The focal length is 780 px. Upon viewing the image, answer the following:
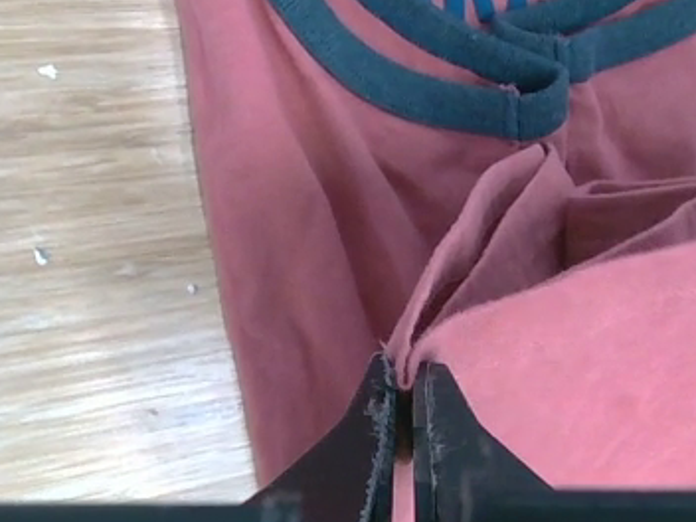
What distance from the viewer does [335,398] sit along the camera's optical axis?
0.842 ft

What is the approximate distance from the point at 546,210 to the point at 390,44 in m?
0.08

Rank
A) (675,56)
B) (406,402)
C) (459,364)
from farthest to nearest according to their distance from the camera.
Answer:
(675,56) → (459,364) → (406,402)

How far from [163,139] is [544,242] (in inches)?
4.78

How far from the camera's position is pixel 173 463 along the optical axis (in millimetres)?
263

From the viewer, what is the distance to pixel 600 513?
0.03m

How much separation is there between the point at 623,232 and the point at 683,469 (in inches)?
2.72

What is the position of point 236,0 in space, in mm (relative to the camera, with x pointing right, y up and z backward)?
(-33, 78, -240)

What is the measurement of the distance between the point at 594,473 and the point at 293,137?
0.14 m

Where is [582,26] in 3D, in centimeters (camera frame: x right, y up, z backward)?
(8.6, 8.6, -27.8)

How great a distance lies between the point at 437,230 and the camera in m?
0.26

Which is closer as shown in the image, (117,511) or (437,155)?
(117,511)

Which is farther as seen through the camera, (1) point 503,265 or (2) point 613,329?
(1) point 503,265

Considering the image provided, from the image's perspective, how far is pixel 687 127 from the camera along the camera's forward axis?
0.29m

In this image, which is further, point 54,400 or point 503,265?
point 54,400

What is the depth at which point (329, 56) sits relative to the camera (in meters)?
0.25

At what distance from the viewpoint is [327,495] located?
0.274 feet

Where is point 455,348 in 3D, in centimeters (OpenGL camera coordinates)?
(2.1, -1.7, -14.7)

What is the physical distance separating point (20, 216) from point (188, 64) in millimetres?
67

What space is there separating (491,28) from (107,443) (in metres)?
0.19

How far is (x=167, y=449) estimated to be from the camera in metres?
0.26

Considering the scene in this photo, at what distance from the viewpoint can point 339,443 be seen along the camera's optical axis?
101mm

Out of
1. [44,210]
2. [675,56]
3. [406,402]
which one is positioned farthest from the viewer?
[675,56]
